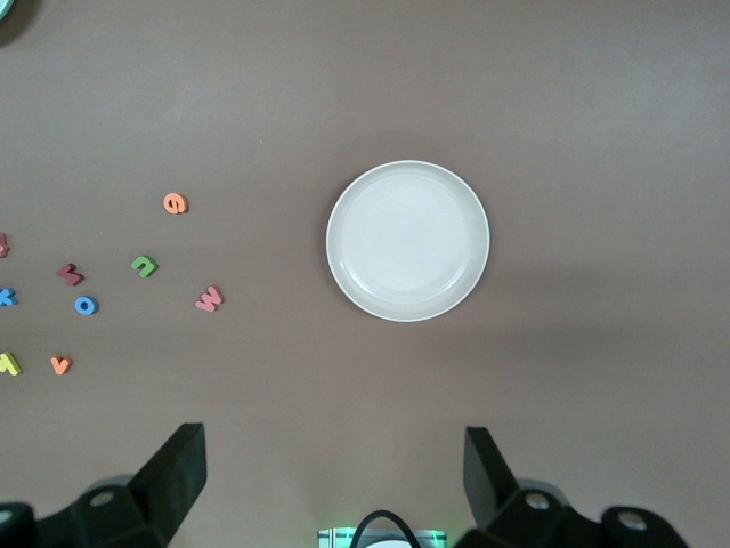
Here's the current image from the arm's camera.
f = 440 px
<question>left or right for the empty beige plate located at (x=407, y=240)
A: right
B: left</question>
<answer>A</answer>
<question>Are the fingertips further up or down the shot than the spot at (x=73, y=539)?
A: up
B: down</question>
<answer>A</answer>
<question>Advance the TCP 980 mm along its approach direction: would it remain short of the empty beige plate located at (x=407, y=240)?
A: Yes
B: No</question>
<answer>B</answer>
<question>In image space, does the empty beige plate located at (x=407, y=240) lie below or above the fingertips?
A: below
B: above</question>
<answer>B</answer>
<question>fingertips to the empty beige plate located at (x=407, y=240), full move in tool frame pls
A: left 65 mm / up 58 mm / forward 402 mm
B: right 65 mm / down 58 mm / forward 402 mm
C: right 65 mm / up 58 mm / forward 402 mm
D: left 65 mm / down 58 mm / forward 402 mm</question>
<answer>C</answer>
